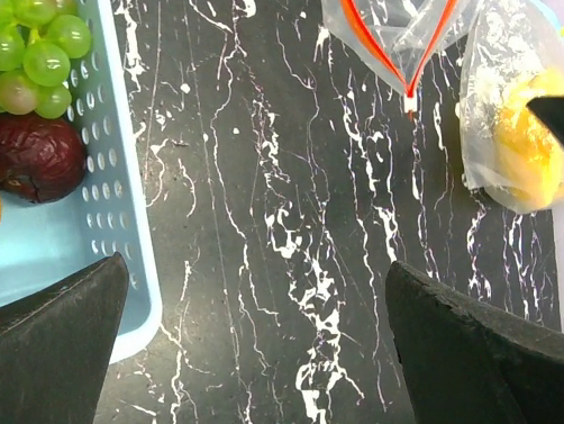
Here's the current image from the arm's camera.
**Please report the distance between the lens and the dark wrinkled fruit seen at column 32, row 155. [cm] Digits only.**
19.3

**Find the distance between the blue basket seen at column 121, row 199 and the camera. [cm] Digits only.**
20.1

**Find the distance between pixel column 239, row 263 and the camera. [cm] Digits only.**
32.8

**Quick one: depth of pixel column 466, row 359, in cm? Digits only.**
9.2

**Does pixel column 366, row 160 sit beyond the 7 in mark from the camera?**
yes

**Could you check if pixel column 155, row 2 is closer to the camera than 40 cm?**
yes

